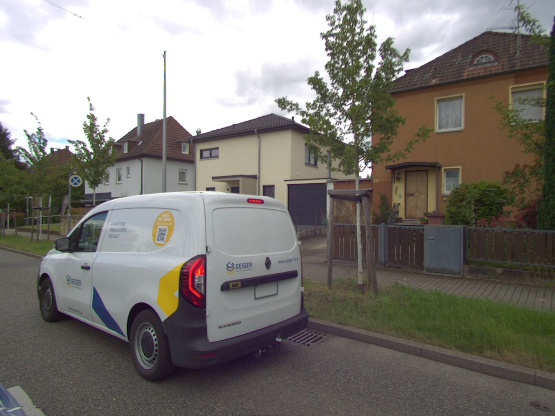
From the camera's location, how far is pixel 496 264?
24.7ft

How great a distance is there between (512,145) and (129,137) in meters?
36.5

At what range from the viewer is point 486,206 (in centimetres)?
977

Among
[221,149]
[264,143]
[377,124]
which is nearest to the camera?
[377,124]

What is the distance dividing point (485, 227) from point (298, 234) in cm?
808

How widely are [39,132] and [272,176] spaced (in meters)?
12.9

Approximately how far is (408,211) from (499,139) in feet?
14.8

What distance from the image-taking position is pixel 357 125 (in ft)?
19.7

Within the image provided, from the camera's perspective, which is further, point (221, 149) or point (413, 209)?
point (221, 149)

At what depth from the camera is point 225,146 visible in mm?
24442

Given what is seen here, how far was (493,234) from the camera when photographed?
8926 mm

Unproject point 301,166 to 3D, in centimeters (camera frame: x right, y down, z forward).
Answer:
(157, -263, 2275)

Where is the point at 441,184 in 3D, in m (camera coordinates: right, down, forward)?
(7.14, -1.01, 15.54)

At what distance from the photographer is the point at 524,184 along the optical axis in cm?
1182

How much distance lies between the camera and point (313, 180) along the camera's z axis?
1975 cm

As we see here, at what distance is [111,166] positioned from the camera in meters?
13.2

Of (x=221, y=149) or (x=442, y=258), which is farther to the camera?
(x=221, y=149)

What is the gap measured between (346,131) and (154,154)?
92.6 ft

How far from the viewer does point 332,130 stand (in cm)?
584

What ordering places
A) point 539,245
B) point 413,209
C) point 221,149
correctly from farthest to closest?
point 221,149, point 413,209, point 539,245

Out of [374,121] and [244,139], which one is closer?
[374,121]

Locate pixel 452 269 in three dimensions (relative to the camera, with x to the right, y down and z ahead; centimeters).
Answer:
(379, 129, 773)

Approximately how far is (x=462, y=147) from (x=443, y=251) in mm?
9141
